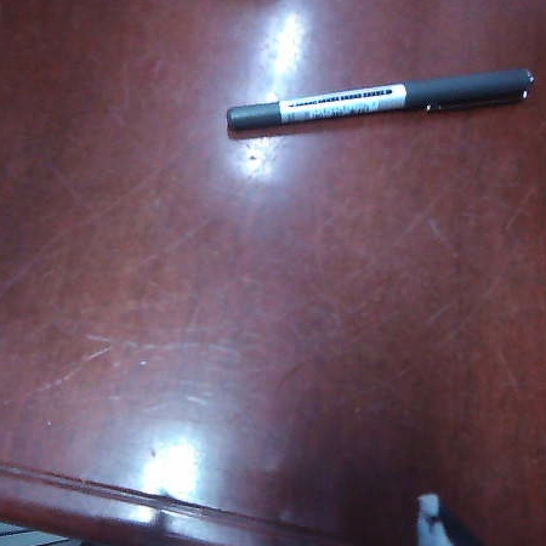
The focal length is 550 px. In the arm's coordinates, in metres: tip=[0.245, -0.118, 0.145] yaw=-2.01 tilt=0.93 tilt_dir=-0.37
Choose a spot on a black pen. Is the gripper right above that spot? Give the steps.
Black pen: at (495, 86)
Going straight down, the gripper lands at: (255, 521)
Error right in the picture ≈ 0.103 m
Error up in the picture ≈ 0.176 m
Picture right, in the arm's axes = (cos(yaw), sin(yaw)) = (cos(-2.01), sin(-2.01)) = (-0.425, -0.905)
Picture up, in the arm's axes = (-sin(yaw), cos(yaw)) = (0.905, -0.425)
Move = error right * picture right + error up * picture up = 0.103 * (-0.425, -0.905) + 0.176 * (0.905, -0.425) = (0.116, -0.168) m
Target = tip + move = (0.245, -0.118) + (0.116, -0.168) = (0.361, -0.286) m
Distance to move = sqrt(0.116^2 + (-0.168)^2) = 0.204 m
Lined up (within 0.02 m)? 0.204 >= 0.02, so no
